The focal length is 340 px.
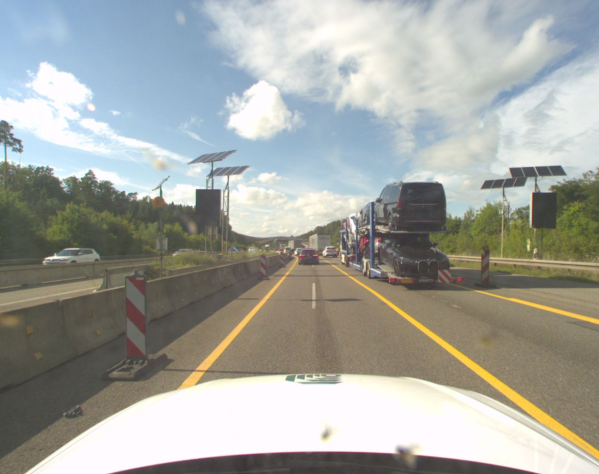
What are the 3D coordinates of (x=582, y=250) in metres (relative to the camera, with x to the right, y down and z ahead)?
(25.97, 1.20, 30.41)

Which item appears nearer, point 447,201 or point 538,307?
point 538,307

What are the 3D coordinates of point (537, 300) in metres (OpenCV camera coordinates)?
(6.42, 1.68, 8.93)

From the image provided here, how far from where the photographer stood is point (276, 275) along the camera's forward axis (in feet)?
63.4

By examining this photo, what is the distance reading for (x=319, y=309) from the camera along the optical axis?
26.6 feet

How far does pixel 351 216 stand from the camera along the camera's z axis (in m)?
25.8

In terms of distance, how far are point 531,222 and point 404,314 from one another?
16.2 metres

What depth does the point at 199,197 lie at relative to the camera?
19.2 metres

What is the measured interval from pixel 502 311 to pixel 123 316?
7.60 metres

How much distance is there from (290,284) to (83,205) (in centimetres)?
3954

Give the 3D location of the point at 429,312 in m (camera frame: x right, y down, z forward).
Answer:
(2.96, 1.70, 7.61)

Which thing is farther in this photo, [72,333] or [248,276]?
[248,276]

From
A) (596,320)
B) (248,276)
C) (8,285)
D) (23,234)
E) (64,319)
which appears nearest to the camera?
(64,319)

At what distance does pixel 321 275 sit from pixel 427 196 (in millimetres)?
8278

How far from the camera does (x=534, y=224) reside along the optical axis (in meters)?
19.2

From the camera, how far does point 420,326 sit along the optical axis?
6.33 m

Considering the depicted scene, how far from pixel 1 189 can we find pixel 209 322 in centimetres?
3499

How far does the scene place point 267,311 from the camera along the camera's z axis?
8165mm

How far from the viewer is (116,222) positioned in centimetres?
4758

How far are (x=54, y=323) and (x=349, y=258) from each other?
2148 centimetres

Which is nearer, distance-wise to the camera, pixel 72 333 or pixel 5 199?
pixel 72 333

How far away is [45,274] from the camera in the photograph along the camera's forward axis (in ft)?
50.1

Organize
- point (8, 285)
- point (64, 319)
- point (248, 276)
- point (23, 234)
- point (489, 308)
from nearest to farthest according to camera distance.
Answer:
point (64, 319), point (489, 308), point (8, 285), point (248, 276), point (23, 234)
